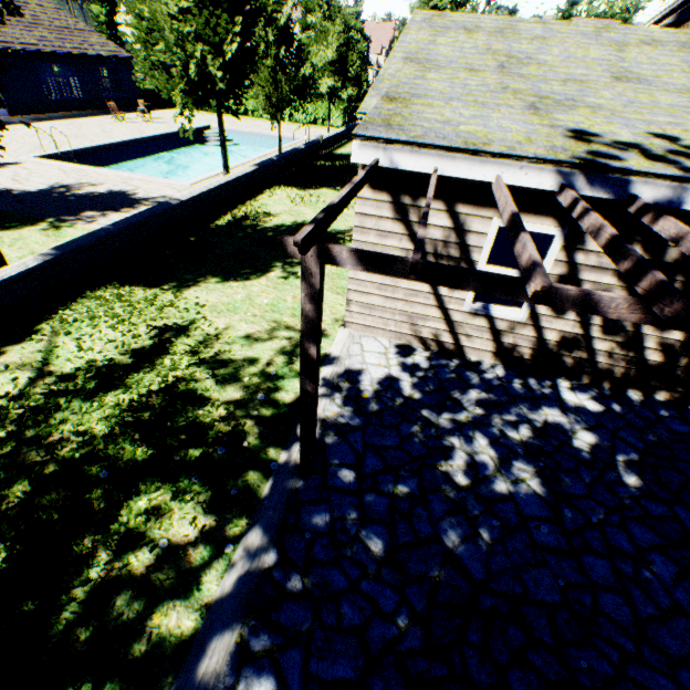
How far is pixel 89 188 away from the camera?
499 inches

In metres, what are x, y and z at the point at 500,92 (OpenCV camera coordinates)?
(2.93, -4.77, 6.66)

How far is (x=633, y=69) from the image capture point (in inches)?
326

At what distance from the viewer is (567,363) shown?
249 inches

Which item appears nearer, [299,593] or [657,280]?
[657,280]

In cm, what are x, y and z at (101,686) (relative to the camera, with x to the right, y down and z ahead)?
(-198, 278, 289)

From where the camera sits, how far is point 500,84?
715 cm

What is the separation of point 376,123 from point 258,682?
21.0ft

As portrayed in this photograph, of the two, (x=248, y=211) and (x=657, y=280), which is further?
(x=248, y=211)

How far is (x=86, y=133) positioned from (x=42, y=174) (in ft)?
31.2

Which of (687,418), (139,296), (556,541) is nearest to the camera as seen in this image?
(556,541)

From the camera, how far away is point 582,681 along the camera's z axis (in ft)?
10.4

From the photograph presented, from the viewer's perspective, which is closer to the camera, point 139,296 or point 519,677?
point 519,677

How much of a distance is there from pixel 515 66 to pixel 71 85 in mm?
41320

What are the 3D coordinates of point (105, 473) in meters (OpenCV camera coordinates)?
(-2.87, 1.54, 4.23)

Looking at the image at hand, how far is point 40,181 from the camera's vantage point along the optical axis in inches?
504

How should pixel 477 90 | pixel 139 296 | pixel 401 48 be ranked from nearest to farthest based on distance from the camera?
pixel 477 90, pixel 139 296, pixel 401 48

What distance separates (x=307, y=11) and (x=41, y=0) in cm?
2666

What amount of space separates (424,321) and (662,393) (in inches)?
169

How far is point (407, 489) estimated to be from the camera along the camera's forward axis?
4.49 meters

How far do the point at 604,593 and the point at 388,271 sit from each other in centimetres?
410

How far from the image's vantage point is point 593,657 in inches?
130

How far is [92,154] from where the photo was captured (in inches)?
704
